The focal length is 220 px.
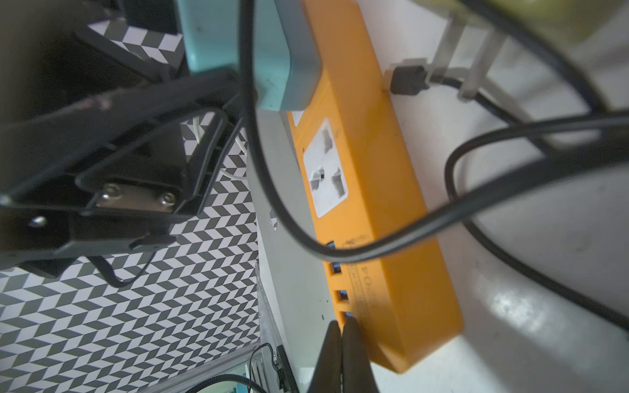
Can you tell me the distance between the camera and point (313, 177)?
103mm

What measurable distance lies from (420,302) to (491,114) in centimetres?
5.9

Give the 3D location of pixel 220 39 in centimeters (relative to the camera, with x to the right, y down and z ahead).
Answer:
(-3.6, -5.4, 7.9)

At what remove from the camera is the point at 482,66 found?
0.200 ft

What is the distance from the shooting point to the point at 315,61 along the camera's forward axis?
87 mm

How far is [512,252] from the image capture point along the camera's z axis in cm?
6.5

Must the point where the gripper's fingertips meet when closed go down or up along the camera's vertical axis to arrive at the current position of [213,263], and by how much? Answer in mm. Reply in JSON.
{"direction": "down", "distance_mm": 84}

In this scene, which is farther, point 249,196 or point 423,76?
point 249,196

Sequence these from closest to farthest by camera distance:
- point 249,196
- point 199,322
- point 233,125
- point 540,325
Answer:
point 540,325 < point 233,125 < point 249,196 < point 199,322

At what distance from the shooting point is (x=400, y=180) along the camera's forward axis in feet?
0.28

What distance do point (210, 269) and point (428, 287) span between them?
1.807 feet

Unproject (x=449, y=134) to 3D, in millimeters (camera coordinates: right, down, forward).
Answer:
(45, -22, 77)

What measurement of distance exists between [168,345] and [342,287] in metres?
0.70

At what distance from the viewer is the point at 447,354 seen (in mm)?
88

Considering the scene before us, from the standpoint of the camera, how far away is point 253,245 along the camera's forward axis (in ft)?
1.79

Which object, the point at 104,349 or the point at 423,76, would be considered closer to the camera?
the point at 423,76

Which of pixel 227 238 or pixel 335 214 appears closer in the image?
pixel 335 214

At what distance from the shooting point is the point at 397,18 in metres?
0.09

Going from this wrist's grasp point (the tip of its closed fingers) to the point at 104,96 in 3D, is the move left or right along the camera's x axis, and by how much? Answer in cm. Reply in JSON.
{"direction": "left", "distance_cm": 7.9}

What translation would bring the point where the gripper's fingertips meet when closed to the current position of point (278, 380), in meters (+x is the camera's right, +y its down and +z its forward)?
(-0.077, 0.247, 0.299)

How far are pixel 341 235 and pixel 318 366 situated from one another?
0.04 m

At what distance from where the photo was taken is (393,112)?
93 mm

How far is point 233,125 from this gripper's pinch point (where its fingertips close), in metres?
0.09

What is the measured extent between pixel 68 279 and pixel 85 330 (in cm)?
13.3

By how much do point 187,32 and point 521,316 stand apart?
13.8cm

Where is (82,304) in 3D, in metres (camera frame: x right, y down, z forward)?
(-0.462, 0.184, 0.424)

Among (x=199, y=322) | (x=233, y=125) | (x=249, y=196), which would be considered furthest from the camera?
(x=199, y=322)
